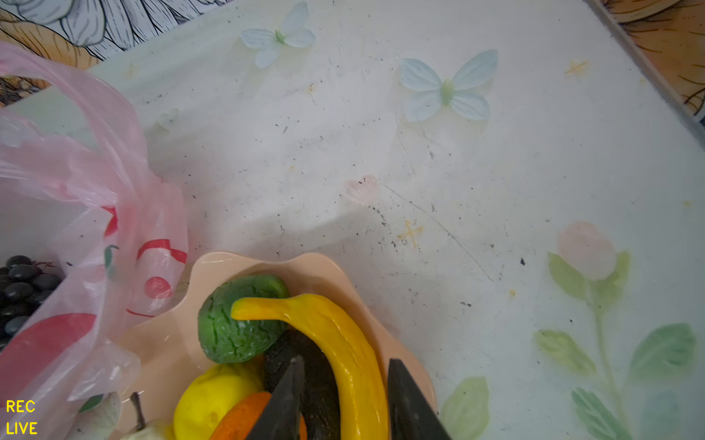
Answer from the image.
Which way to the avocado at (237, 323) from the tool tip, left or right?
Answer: left
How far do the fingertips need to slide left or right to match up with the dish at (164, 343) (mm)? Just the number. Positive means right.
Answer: -150
